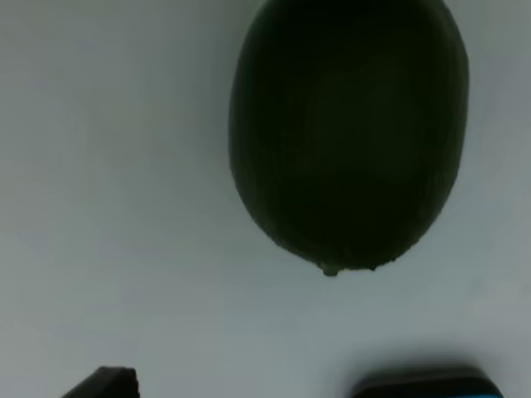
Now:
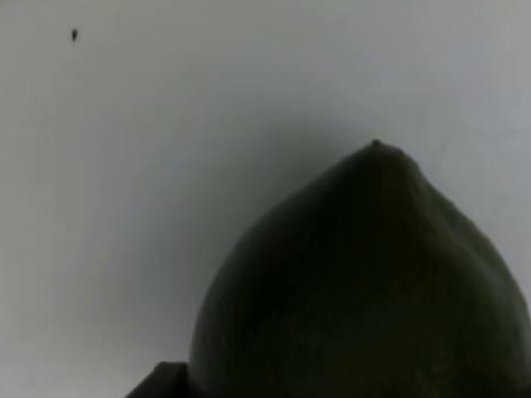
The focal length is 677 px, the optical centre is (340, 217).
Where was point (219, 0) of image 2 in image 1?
out of view
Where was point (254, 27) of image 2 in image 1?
out of view
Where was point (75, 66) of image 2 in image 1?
out of view
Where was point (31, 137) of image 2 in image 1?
out of view
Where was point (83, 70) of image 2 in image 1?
out of view
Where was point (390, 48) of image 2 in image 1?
out of view
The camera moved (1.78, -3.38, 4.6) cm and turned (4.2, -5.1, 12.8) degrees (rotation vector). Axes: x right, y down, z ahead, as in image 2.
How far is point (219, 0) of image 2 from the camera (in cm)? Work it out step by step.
Same point in image 1: out of view, so can't triangulate
Depth by eye: about 12.8 cm
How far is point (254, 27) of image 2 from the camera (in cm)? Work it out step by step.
Same point in image 1: out of view, so can't triangulate
Depth by eye: about 13.0 cm
